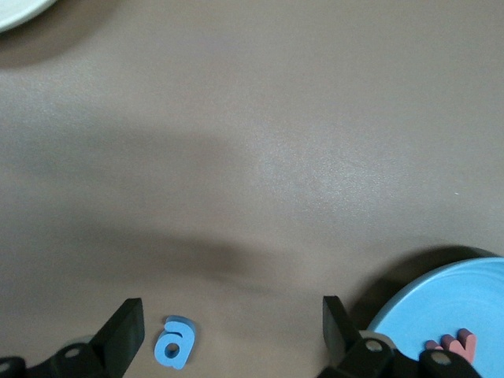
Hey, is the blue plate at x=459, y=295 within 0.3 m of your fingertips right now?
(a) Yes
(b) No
(a) Yes
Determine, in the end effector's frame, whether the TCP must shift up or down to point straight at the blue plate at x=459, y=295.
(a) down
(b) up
(a) down
